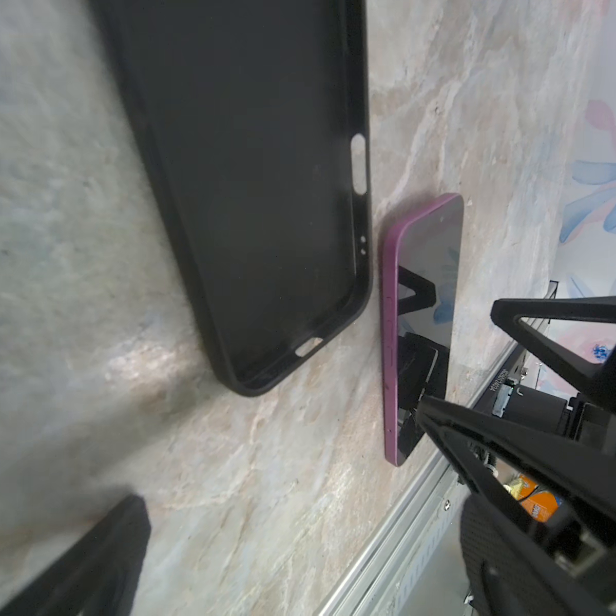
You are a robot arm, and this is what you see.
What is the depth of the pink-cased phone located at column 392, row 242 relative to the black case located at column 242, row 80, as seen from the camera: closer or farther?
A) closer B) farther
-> B)
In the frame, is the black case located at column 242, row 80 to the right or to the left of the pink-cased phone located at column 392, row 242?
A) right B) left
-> B)
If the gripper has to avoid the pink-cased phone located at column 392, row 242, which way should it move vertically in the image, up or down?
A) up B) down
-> B)
